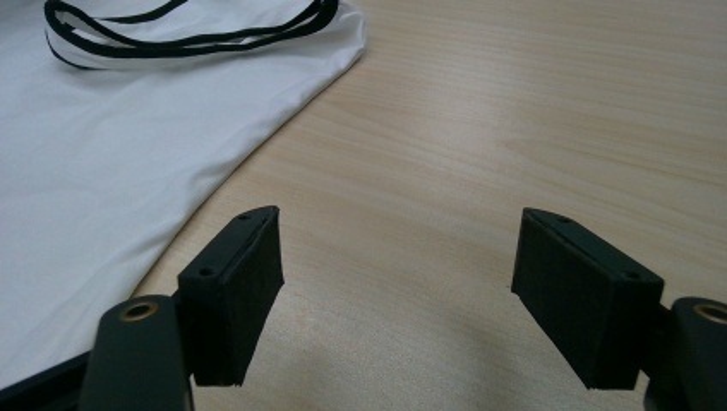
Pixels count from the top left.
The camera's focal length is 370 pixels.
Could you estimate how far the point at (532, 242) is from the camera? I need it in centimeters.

8.8 centimeters

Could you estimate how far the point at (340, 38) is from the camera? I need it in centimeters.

24.3 centimeters

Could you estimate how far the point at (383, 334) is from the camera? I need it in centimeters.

11.9 centimeters

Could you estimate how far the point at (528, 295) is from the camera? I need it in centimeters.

9.0 centimeters

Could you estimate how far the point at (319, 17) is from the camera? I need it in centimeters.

22.8 centimeters

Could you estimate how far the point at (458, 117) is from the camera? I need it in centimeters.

19.3 centimeters

